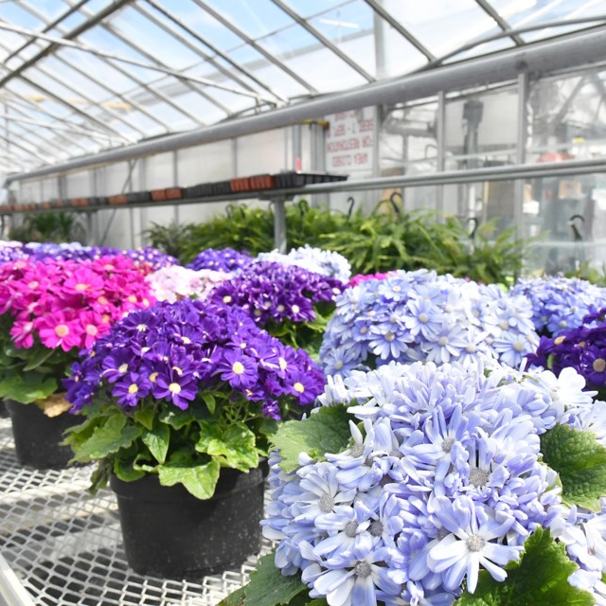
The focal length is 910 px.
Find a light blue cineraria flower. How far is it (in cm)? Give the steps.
Location: (426, 323)
Endpoints: (328, 327), (530, 321)
Apparent size = √((530 - 328)² + (327 - 321)²) = 202 px
True size ≈ 22.4 cm
Distance = focal length × true size / apparent size = 910 × 22.4 / 202 = 100.9 cm
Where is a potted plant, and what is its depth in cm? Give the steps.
Location: (187, 430)
Endpoints: (173, 576), (198, 301)
Apparent size = √((198 - 173)² + (576 - 301)²) = 276 px
True size ≈ 28.7 cm
Distance = focal length × true size / apparent size = 910 × 28.7 / 276 = 94.6 cm
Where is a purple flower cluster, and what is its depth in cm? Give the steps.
Location: (192, 360)
Endpoints: (75, 364), (321, 371)
Apparent size = √((321 - 75)² + (371 - 364)²) = 246 px
True size ≈ 26.0 cm
Distance = focal length × true size / apparent size = 910 × 26.0 / 246 = 96.2 cm
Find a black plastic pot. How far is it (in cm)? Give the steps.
Location: (189, 524)
Endpoints: (121, 531), (261, 518)
Apparent size = √((261 - 121)² + (531 - 518)²) = 141 px
True size ≈ 14.5 cm
Distance = focal length × true size / apparent size = 910 × 14.5 / 141 = 93.6 cm
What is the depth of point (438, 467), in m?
0.604
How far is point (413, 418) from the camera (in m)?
0.636
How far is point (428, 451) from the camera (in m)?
0.612
